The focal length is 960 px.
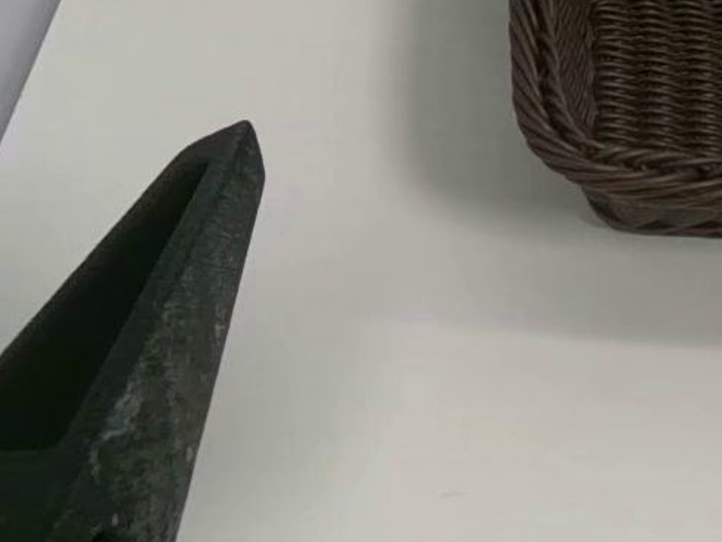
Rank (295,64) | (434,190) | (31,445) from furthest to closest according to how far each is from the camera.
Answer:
(295,64), (434,190), (31,445)

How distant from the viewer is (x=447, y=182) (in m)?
0.414

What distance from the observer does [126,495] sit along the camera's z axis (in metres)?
0.084

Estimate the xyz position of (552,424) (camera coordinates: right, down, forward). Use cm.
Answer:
(7.4, 5.8, 36.2)

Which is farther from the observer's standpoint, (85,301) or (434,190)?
(434,190)

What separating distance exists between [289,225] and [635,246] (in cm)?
14.6

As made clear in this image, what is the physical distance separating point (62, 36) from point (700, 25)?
0.302 metres

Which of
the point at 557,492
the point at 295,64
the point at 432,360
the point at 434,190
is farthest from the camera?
the point at 295,64

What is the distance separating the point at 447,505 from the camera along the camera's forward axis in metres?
0.354

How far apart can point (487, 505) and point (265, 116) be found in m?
0.199

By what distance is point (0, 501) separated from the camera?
0.244 feet

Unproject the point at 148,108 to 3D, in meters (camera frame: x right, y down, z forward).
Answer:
(-0.093, -0.074, 0.448)

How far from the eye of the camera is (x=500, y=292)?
1.276 ft

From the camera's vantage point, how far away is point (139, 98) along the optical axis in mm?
451

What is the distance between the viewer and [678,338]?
1.217 feet

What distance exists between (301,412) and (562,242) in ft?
0.411

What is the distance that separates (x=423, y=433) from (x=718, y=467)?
0.364 ft

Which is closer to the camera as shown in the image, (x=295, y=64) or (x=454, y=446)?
(x=454, y=446)

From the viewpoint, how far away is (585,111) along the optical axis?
39.4 centimetres

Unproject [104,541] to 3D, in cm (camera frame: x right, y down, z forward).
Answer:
(-1.9, 2.1, 8.1)

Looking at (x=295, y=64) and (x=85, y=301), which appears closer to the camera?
(x=85, y=301)

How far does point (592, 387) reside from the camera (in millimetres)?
367

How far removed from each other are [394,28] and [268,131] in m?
0.080
